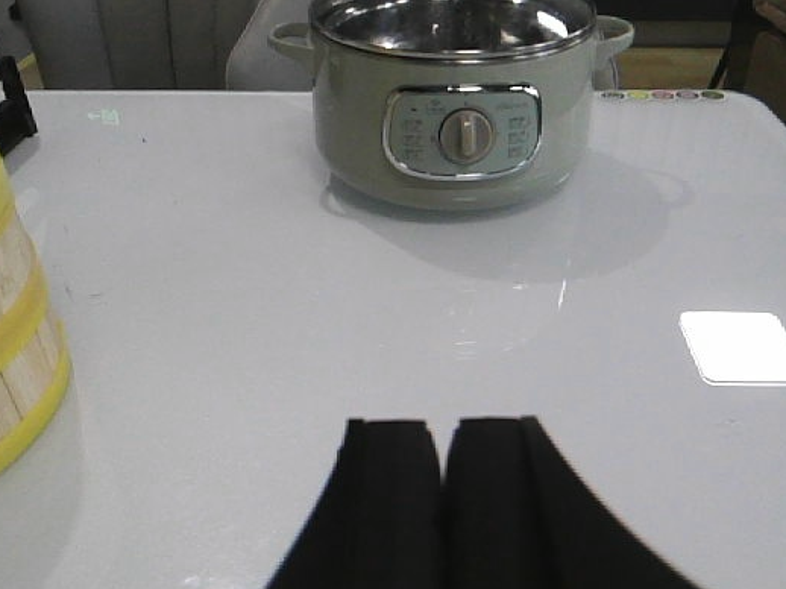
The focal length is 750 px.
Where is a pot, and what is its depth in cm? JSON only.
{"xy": [451, 70], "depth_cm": 53.8}
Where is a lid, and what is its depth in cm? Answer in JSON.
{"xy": [455, 12], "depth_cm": 60.6}
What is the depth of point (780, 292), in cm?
54.4
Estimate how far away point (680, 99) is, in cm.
85.2
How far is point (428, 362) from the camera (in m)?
0.471
